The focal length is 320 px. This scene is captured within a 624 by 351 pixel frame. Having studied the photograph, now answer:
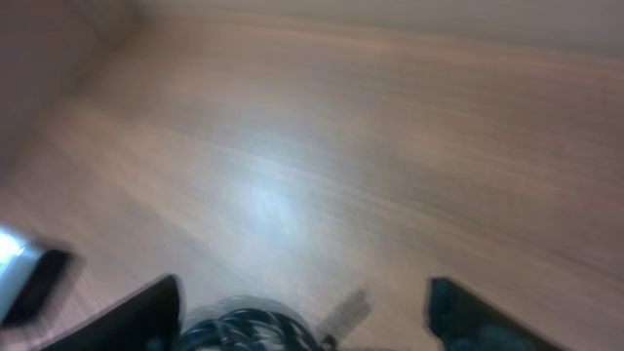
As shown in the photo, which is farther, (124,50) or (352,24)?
(124,50)

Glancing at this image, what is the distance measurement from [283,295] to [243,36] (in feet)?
1.450

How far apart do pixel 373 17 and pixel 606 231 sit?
14.92 inches

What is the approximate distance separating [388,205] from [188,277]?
250 mm

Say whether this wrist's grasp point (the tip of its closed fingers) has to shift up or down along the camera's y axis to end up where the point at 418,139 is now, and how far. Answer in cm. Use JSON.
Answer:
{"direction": "up", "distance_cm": 7.5}

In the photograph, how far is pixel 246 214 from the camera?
15.45 inches

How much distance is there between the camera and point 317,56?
0.475 metres

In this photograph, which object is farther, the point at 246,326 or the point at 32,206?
the point at 32,206

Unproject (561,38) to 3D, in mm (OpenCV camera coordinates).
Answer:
(290, -156, 359)

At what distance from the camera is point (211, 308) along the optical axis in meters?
0.353

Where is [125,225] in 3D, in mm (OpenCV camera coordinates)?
(-262, 73, 449)

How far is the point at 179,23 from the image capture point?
2.114 feet

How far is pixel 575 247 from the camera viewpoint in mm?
271

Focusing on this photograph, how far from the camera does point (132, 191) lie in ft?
1.556

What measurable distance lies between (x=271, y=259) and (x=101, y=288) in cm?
24.5

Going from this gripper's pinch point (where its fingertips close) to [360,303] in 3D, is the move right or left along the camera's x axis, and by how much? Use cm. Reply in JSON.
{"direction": "right", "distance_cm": 5.0}

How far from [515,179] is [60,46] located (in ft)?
2.860

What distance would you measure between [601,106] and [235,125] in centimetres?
42.8

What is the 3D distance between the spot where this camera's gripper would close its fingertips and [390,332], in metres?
0.234

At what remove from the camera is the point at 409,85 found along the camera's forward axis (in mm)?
399

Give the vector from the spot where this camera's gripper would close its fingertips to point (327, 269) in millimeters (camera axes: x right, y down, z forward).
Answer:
(19, 64, 236)

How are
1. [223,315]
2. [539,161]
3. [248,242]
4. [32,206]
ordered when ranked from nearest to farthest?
[539,161] → [223,315] → [248,242] → [32,206]

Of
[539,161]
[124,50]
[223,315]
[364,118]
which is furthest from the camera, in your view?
[124,50]

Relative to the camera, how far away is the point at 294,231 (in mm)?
361

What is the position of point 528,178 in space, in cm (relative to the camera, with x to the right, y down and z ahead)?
(21.5, 0.4, 30.6)

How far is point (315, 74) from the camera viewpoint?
0.459 m

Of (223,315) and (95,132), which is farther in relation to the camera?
(95,132)
